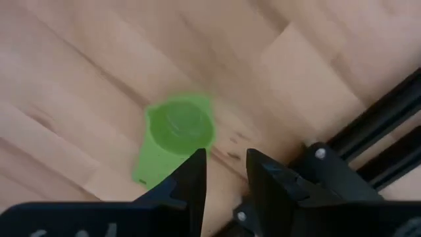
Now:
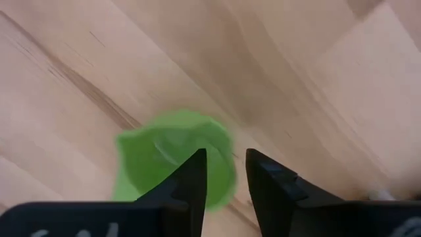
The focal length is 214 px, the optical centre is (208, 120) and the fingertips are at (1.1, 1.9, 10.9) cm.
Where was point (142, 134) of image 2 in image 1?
[158, 109]
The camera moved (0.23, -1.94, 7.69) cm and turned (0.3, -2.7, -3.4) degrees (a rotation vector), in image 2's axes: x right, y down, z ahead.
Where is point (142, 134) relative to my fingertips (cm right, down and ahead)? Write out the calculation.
In image 1: (158, 109)
Lens distortion: small
With the camera's turn undone = (158, 109) rotated by (-0.3, 2.7, 3.4) degrees = (169, 108)
Shift in x = 169 - 142 = 27 px
Pixels from centre = 169 - 208 = -39 px
Depth = (focal length * move right - pixels from centre * move ahead) / shift = (214 * 0.23 - (-39) * 7.69) / 27 = (49.22 - (-299.91)) / 27 = 349.13 / 27 = 12.9 cm
Right of the camera = (x - centre x) * depth / focal length = (142 - 208) * 12.9 / 214 = -4.0 cm
Down from the camera = (y - centre y) * depth / focal length = (134 - 120) * 12.9 / 214 = 0.8 cm
Offset = (right, down, depth) - fingertips = (-4.0, 0.8, 12.9) - (1.1, 1.9, 10.9) = (-5.1, -1.1, 2.0) cm
Would the fingertips close on that exact spot? no
